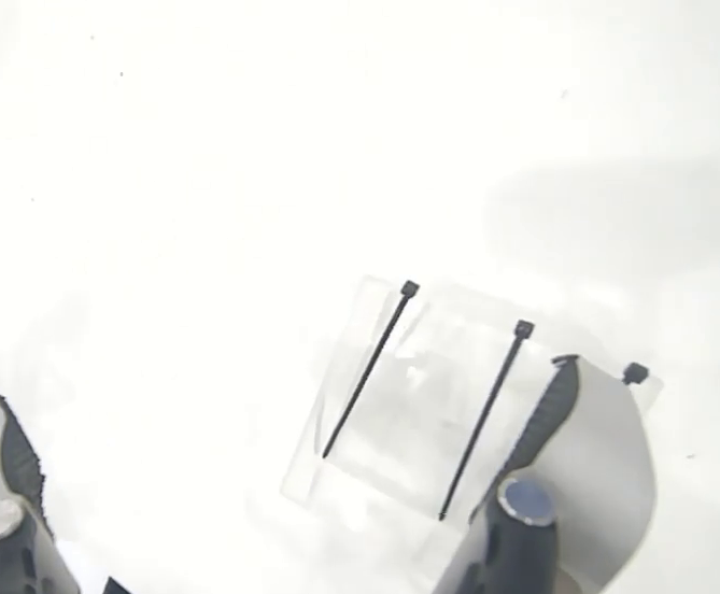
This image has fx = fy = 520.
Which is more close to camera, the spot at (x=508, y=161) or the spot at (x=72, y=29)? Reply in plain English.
The closer one is the spot at (x=508, y=161).

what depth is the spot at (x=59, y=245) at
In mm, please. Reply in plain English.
That's 260 mm.

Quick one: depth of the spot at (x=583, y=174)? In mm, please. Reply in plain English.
Approximately 195 mm.

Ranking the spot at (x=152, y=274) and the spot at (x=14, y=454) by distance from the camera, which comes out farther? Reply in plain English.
Probably the spot at (x=152, y=274).

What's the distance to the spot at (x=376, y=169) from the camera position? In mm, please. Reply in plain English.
213 mm, roughly.

